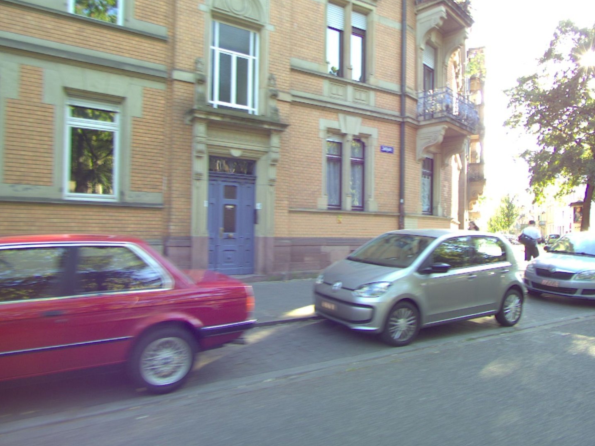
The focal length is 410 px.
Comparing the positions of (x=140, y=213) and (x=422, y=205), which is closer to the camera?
(x=140, y=213)

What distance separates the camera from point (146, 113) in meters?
8.82

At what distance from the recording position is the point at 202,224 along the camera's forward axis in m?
9.37

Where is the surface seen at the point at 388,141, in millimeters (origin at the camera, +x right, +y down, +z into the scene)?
(2794, -2421, 12687)

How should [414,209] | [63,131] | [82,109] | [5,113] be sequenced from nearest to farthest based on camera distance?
[5,113], [63,131], [82,109], [414,209]

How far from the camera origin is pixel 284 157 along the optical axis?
10537 millimetres

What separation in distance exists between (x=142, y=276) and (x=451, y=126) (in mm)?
12078

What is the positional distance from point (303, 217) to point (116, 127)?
198 inches

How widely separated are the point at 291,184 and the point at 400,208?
12.9 feet

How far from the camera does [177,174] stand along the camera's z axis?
9014 millimetres

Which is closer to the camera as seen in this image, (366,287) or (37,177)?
(366,287)

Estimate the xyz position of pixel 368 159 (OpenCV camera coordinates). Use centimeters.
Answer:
(211, -181, 1225)

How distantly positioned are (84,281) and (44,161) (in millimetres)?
4392

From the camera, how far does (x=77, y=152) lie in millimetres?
13919

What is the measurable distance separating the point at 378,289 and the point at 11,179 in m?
6.95

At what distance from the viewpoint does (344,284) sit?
563 centimetres

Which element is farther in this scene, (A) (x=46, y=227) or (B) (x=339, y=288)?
(A) (x=46, y=227)

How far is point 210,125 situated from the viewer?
30.8ft

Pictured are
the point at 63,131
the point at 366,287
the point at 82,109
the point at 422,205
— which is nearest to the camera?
the point at 366,287

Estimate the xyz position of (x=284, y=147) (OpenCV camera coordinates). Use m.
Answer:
(-0.34, -1.88, 10.52)

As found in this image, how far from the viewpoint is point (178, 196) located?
29.6ft

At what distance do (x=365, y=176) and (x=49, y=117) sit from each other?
8.21m

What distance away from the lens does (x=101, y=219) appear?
8.33 meters
